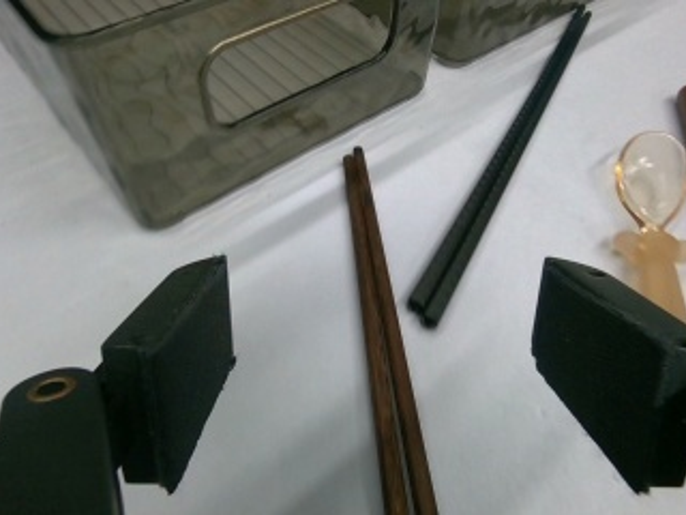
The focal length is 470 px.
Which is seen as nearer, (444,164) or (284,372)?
(284,372)

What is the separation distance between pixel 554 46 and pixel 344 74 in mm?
150

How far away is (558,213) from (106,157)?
170 millimetres

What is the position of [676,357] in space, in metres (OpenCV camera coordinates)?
(0.047, 0.014, 0.066)

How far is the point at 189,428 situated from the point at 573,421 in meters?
0.118

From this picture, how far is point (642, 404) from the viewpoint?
0.071 metres

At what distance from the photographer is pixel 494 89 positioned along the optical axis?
236mm

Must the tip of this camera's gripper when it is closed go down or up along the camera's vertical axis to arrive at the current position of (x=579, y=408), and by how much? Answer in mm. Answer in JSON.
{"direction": "down", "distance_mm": 20}

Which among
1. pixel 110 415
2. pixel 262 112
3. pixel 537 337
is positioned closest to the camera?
pixel 110 415

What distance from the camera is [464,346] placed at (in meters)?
0.155

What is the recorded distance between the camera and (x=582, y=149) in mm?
213

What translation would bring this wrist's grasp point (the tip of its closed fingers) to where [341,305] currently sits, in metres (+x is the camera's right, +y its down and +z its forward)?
(-0.010, 0.009, 0.049)

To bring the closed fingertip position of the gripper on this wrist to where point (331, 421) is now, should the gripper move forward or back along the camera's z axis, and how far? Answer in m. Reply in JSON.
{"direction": "forward", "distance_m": 0.026}

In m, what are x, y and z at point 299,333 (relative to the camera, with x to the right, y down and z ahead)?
(-0.015, 0.025, 0.156)

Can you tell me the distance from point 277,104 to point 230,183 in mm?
36

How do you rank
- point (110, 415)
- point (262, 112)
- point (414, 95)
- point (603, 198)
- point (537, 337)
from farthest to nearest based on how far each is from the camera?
point (414, 95) → point (603, 198) → point (262, 112) → point (537, 337) → point (110, 415)

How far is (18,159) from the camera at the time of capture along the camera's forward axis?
0.195m

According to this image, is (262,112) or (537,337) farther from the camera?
(262,112)

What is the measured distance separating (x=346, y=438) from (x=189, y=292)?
7.7cm

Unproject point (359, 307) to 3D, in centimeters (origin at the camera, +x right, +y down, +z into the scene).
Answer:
(0.6, 1.7, 16.2)

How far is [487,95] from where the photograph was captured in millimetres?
233

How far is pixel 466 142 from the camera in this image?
0.213 metres

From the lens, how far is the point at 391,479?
129 mm

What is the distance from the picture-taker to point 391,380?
0.482 feet

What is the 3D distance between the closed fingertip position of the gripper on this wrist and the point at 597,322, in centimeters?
4.8

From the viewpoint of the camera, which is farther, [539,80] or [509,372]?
[539,80]

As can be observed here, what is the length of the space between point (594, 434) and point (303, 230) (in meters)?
0.123
